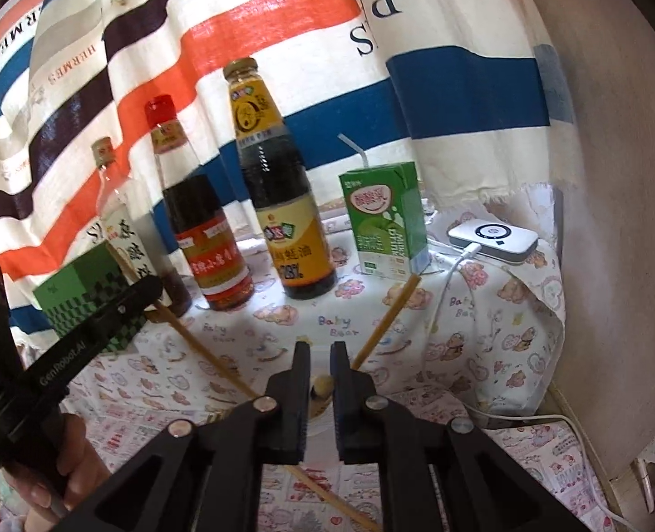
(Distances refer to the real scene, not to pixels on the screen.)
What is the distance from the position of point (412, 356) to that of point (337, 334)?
89 mm

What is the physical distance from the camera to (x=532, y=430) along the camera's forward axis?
19.0 cm

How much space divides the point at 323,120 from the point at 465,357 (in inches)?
11.85

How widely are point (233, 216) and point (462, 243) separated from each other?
256mm

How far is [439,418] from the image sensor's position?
24.5cm

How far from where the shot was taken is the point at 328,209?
1.022ft

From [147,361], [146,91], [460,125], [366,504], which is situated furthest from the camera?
[147,361]

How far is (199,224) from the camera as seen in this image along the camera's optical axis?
0.26 m

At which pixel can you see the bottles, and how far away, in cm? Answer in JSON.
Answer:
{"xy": [285, 207], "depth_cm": 23.8}

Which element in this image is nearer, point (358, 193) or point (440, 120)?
point (440, 120)

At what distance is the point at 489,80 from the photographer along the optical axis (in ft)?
0.49

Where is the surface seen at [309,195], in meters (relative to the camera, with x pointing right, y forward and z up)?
(-0.016, 0.247, 0.064)

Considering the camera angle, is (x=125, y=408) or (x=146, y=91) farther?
(x=125, y=408)

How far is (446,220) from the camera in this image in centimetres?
31.2

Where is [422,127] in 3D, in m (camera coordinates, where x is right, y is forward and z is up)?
(0.066, 0.169, 0.097)

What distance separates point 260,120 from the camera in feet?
0.69

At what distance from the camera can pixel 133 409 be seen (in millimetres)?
359

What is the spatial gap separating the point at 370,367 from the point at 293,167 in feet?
0.73
